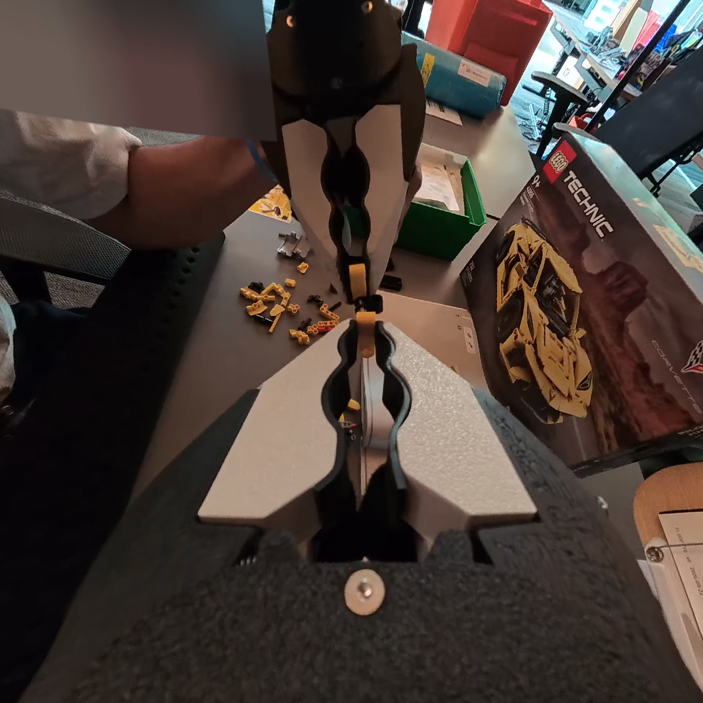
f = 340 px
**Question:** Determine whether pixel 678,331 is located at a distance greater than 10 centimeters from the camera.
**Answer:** Yes

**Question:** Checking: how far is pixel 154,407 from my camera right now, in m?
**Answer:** Depth: 0.355 meters.

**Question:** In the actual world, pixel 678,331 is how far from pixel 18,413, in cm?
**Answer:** roughly 64.1 centimeters

